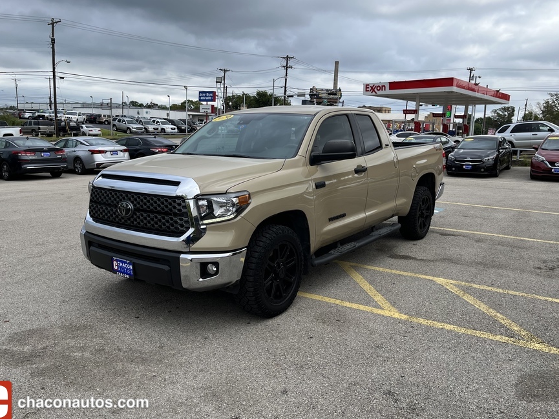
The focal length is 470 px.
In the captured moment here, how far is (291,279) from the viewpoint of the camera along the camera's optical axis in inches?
176

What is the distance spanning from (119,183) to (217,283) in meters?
1.32

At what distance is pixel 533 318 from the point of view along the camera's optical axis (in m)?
4.39

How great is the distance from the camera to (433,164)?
24.4 ft

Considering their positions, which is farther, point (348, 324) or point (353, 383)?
point (348, 324)

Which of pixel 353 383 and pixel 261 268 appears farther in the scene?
pixel 261 268

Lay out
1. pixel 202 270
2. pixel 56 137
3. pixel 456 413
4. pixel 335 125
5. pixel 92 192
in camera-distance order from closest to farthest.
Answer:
pixel 456 413 < pixel 202 270 < pixel 92 192 < pixel 335 125 < pixel 56 137

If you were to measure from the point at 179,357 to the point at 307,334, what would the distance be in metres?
1.10

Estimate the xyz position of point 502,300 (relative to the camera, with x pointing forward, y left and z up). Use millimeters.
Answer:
(4849, -2324, -949)

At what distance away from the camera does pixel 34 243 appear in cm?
695

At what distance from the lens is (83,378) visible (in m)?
3.32

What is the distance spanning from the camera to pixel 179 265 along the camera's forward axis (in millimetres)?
3743

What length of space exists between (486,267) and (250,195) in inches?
144

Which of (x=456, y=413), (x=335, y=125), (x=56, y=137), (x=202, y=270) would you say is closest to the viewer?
(x=456, y=413)

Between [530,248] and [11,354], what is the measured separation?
6692mm

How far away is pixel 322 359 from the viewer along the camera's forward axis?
360 centimetres

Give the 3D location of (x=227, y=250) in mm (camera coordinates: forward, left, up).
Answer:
(3813, 426, -337)

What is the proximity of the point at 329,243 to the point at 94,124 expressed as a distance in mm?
75728

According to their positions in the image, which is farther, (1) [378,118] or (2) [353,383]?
(1) [378,118]

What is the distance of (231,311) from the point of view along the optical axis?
450cm

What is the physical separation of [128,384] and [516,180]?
53.4ft

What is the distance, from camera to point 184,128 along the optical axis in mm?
69848

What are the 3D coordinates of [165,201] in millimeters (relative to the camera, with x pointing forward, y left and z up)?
(3888, 951, 70)
